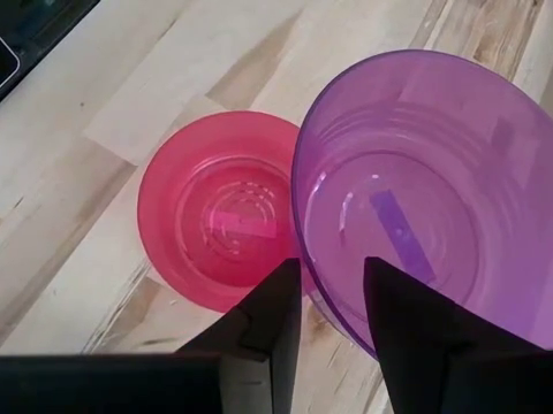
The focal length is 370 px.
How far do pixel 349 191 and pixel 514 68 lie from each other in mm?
283

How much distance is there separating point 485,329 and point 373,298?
33 millimetres

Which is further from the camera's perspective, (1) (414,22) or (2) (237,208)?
(1) (414,22)

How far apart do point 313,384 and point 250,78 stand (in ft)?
0.723

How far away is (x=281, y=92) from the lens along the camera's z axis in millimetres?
286

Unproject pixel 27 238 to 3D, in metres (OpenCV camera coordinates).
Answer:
(-0.149, 0.019, 0.233)

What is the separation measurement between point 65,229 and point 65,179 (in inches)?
1.26

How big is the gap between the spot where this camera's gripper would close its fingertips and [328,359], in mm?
157

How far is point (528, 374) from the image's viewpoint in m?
0.039

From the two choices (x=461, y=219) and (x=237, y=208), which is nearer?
(x=461, y=219)

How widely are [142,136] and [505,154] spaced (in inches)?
8.60

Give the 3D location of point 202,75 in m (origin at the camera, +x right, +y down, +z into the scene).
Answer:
(-0.054, -0.097, 0.280)

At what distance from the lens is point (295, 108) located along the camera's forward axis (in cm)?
28.5

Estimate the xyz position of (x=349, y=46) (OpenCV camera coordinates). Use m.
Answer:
(0.061, -0.133, 0.307)

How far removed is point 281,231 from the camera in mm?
255

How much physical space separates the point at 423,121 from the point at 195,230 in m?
0.155

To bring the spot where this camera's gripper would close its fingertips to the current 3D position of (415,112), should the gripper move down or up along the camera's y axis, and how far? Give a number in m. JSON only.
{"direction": "up", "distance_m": 0.059}

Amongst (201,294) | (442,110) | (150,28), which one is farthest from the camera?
(150,28)

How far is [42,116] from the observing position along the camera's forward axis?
0.830 ft

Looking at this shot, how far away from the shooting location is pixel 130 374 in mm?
36

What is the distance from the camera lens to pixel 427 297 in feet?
0.249

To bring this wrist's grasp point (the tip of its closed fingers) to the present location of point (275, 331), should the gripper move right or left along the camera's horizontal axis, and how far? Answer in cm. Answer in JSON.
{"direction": "left", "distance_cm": 1.8}

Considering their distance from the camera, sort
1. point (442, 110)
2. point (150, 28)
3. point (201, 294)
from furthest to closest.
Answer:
point (150, 28), point (201, 294), point (442, 110)

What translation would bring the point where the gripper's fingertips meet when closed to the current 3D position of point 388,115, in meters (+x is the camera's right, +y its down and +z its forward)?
(0.029, -0.058, 0.047)

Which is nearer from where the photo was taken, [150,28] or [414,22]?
[150,28]

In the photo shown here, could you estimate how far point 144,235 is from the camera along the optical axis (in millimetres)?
203

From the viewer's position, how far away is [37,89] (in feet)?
0.844
